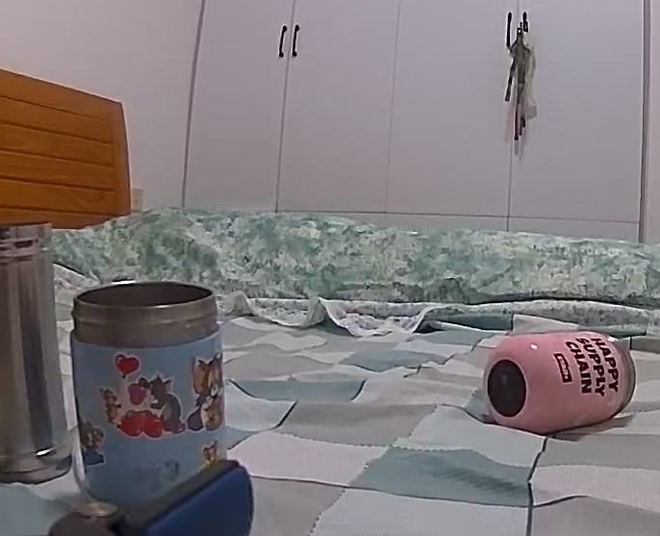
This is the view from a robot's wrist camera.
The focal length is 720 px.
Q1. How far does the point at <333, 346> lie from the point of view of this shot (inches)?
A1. I'd say 37.7 in.

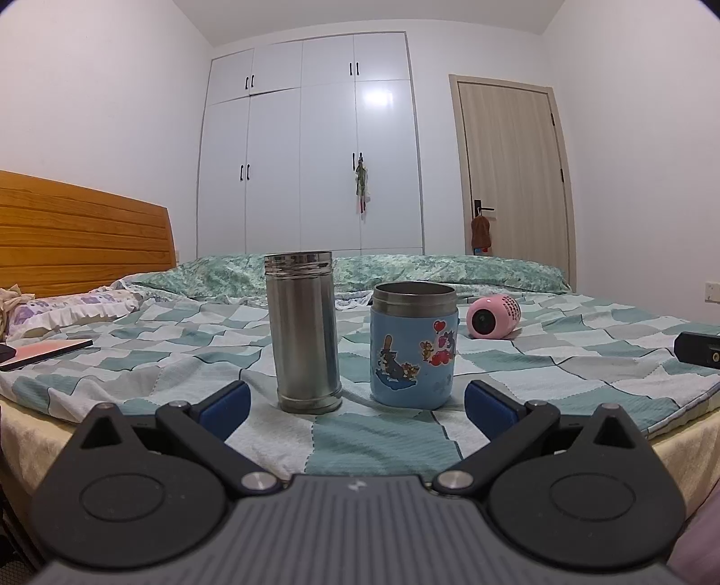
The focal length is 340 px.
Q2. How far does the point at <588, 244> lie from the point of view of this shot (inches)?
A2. I'd say 81.4 in.

